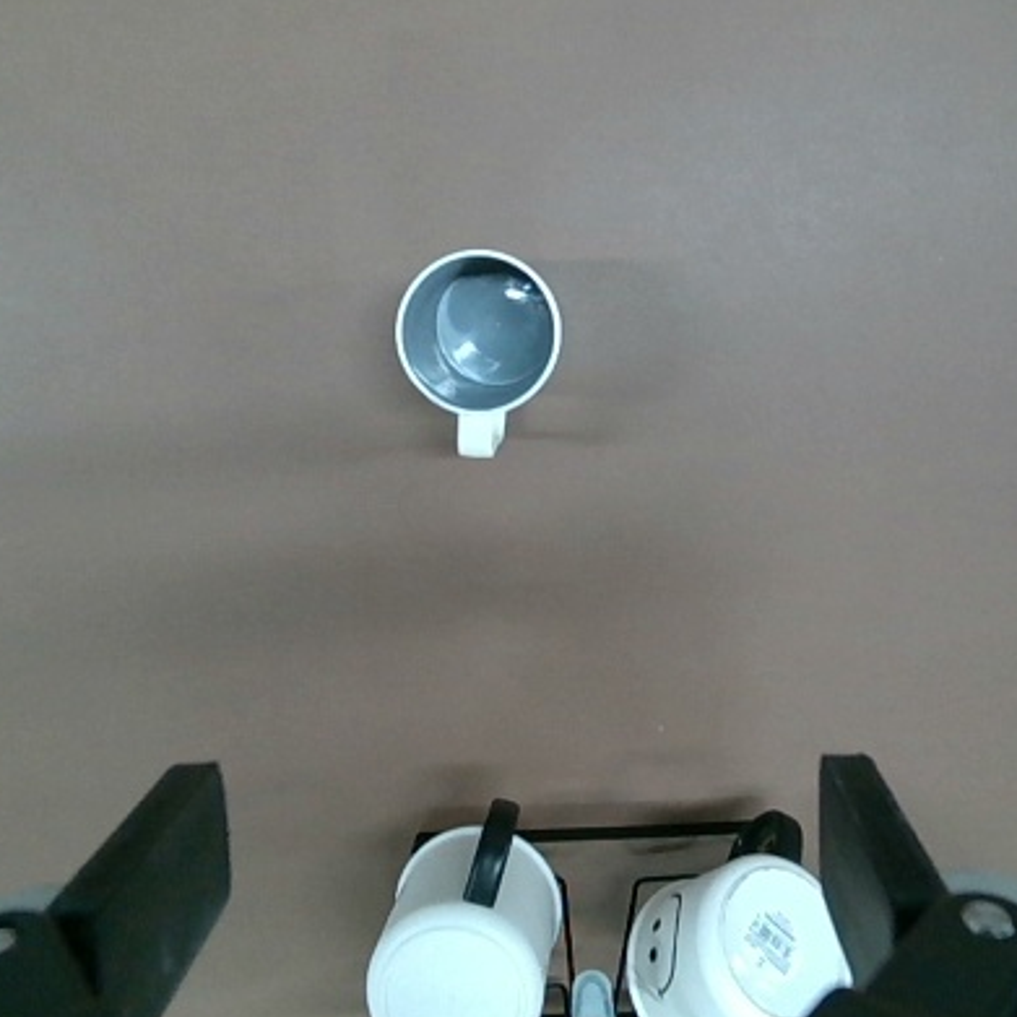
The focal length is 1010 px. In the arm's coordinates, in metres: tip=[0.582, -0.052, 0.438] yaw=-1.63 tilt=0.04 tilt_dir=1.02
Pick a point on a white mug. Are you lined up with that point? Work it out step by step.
White mug: pixel (732, 945)
Where the gripper would land: (594, 437)
Offset right in the image ≈ 0.066 m
Offset up in the image ≈ -0.220 m
Image right, in the arm's axes = (cos(yaw), sin(yaw)) = (cos(-1.63), sin(-1.63)) = (-0.059, -0.998)
Image up, in the arm's axes = (-sin(yaw), cos(yaw)) = (0.998, -0.059)
Move = offset right * image right + offset up * image up = 0.066 * (-0.059, -0.998) + (-0.220) * (0.998, -0.059) = (-0.223, -0.053) m
Target = tip + move = (0.582, -0.052) + (-0.223, -0.053) = (0.359, -0.105) m
Distance to move = sqrt((-0.223)^2 + (-0.053)^2) = 0.229 m
Lined up (within 0.02 m)? 0.229 >= 0.02, so no
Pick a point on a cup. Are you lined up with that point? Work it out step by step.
Cup: pixel (477, 326)
Where the gripper would land: (594, 437)
Offset right in the image ≈ -0.068 m
Offset up in the image ≈ 0.068 m
Image right, in the arm's axes = (cos(yaw), sin(yaw)) = (cos(-1.63), sin(-1.63)) = (-0.059, -0.998)
Image up, in the arm's axes = (-sin(yaw), cos(yaw)) = (0.998, -0.059)
Move = offset right * image right + offset up * image up = -0.068 * (-0.059, -0.998) + 0.068 * (0.998, -0.059) = (0.072, 0.064) m
Target = tip + move = (0.582, -0.052) + (0.072, 0.064) = (0.654, 0.012) m
Distance to move = sqrt(0.072^2 + 0.064^2) = 0.096 m
Lined up (within 0.02 m)? 0.096 >= 0.02, so no
